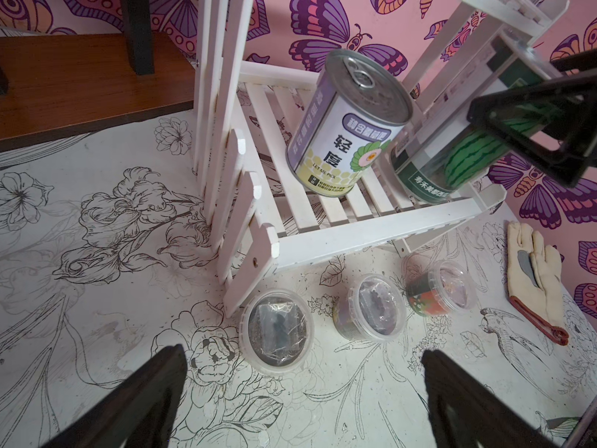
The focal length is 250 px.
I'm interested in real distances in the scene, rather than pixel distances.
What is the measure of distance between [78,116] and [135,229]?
14.9 cm

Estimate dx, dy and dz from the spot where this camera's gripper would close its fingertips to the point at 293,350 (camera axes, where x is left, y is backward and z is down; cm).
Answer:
(0.6, -13.1, 5.7)

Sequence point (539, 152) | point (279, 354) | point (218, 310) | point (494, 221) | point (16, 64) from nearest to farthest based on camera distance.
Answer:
1. point (539, 152)
2. point (279, 354)
3. point (218, 310)
4. point (16, 64)
5. point (494, 221)

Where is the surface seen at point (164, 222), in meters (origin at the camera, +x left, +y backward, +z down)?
(0.156, -0.298, -0.002)

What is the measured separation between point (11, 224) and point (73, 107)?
0.144 metres

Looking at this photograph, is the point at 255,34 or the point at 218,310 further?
the point at 255,34

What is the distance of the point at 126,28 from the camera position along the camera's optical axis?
12.54 inches

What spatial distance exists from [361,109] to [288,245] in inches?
3.83

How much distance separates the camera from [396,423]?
292 millimetres

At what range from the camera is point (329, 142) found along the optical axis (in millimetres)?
185

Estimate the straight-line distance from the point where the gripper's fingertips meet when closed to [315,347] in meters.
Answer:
0.221

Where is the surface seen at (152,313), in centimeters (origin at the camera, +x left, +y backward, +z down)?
(14.5, -25.5, 8.2)

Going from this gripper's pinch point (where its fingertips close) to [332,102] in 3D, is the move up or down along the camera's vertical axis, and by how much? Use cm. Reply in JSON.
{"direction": "up", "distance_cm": 12.5}

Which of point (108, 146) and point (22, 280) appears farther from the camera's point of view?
point (108, 146)

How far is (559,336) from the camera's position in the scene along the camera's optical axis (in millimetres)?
445

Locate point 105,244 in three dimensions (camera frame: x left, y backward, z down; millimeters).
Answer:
(200, -267, 20)

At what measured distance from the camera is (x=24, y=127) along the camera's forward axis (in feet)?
0.900

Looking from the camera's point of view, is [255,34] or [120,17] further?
[255,34]

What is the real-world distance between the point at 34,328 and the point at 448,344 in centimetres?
47.7

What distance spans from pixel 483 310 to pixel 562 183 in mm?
349

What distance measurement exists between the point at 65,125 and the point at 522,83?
1.432 ft

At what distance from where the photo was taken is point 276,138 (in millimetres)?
240

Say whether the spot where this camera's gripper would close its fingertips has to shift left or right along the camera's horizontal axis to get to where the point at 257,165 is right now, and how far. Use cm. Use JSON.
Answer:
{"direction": "left", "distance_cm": 3.8}

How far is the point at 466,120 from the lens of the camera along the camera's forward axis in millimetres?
190

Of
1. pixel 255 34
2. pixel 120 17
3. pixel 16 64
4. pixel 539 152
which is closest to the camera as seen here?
pixel 539 152

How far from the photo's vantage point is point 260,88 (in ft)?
0.871

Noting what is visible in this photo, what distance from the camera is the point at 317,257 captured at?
0.601 ft
